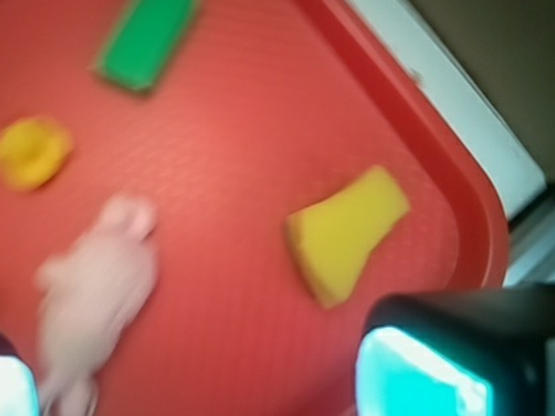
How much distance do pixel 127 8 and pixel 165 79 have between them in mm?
45

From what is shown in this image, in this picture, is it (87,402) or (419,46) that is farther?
(419,46)

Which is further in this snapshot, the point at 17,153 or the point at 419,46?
the point at 419,46

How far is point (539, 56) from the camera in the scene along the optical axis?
220 millimetres

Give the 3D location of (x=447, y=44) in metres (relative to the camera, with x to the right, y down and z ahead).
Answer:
(0.098, -0.093, 0.257)

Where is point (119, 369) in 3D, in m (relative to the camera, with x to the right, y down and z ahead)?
(-0.074, 0.077, 0.200)

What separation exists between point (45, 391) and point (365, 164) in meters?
0.187

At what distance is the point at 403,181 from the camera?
239 mm

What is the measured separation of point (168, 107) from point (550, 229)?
0.721 ft

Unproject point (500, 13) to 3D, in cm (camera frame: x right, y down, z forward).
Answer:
(11.0, -9.5, 22.0)

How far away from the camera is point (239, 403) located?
0.211 meters

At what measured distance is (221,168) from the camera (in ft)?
0.717

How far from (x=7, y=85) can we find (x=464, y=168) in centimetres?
23.6

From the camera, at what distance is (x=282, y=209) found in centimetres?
22.3

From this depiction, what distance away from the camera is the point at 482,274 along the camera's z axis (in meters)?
0.231

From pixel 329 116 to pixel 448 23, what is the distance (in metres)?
0.088

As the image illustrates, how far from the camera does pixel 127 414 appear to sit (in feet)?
0.654

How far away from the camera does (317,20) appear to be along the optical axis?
232 millimetres

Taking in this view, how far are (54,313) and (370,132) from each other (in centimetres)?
17.7

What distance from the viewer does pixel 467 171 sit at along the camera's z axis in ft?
0.757
